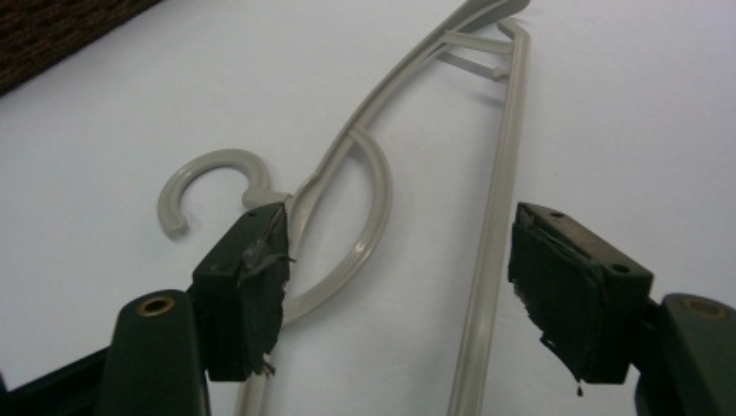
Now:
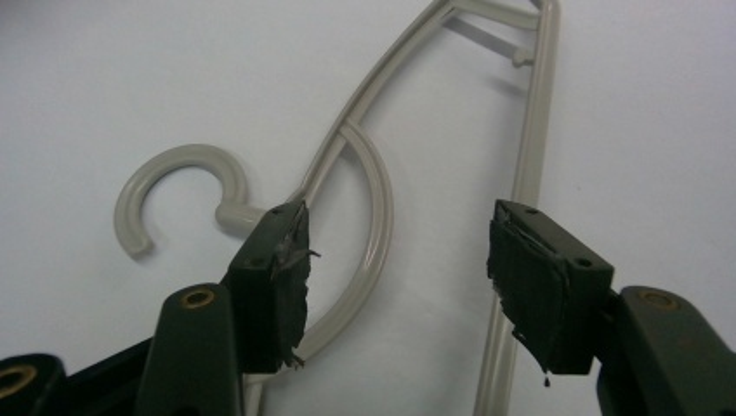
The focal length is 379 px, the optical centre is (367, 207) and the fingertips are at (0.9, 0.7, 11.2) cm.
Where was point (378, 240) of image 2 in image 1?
[376, 222]
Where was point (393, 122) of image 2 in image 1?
[393, 130]
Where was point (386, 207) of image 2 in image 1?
[386, 193]
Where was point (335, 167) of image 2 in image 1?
[344, 162]
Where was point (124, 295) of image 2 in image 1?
[159, 267]
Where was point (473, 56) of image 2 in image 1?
[460, 79]
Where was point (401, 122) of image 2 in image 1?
[400, 127]
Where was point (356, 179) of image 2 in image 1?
[362, 172]
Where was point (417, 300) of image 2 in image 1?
[414, 267]
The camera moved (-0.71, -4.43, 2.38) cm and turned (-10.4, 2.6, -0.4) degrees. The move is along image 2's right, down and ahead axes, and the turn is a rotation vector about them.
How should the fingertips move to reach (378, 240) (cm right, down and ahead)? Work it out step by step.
Match in image 1: (376, 222)
Lens distortion: small
Without the rotation = (376, 222) rotated by (10.4, -2.6, 0.4) degrees = (359, 153)
Disparity in y = 153 − 240 = -87 px
Pixels from centre = 153 − 207 = -54 px
Depth = (focal length × move down − pixels from centre × move ahead) / disparity = (379 × (-4.43) − (-54) × 2.38) / (-87) = (-1678.97 − (-128.52)) / (-87) = -1550.45 / (-87) = 17.8 cm
Right of the camera = (x − centre x) × depth / focal length = (378 − 367) × 17.8 / 379 = 0.5 cm
Down from the camera = (y − centre y) × depth / focal length = (240 − 207) × 17.8 / 379 = 1.5 cm
Offset = (right, down, depth) − fingertips = (0.5, 1.5, 17.8) − (0.9, 0.7, 11.2) = (-0.4, 0.8, 6.6) cm
If I closed now, would that point be between the fingertips? no
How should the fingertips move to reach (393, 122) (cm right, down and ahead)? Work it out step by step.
Match in image 1: (393, 130)
Lens distortion: small
Without the rotation = (393, 130) rotated by (10.4, -2.6, 0.4) degrees = (377, 55)
Disparity in y = 55 − 122 = -67 px
Pixels from centre = 55 − 207 = -152 px
Depth = (focal length × move down − pixels from centre × move ahead) / disparity = (379 × (-4.43) − (-152) × 2.38) / (-67) = (-1678.97 − (-361.76)) / (-67) = -1317.21 / (-67) = 19.7 cm
Right of the camera = (x − centre x) × depth / focal length = (393 − 367) × 19.7 / 379 = 1.4 cm
Down from the camera = (y − centre y) × depth / focal length = (122 − 207) × 19.7 / 379 = -4.4 cm
Offset = (right, down, depth) − fingertips = (1.4, -4.4, 19.7) − (0.9, 0.7, 11.2) = (0.5, -5.1, 8.5) cm
If I closed now, would that point be between the fingertips? no
